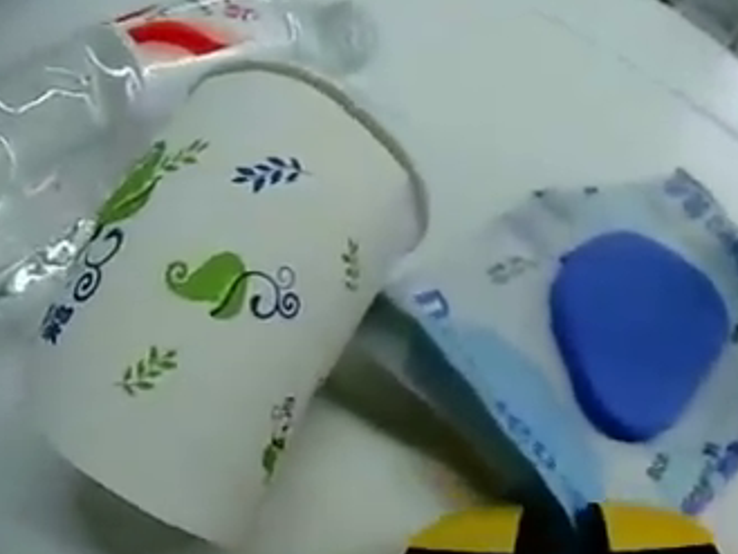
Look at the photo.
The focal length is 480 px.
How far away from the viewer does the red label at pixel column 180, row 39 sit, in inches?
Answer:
approx. 4.5 in
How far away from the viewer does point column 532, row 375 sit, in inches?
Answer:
approx. 5.2 in
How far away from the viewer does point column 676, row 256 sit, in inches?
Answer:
approx. 7.2 in
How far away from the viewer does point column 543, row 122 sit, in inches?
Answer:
approx. 9.5 in
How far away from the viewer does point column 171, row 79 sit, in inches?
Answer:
approx. 4.4 in
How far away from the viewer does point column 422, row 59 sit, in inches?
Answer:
approx. 9.7 in
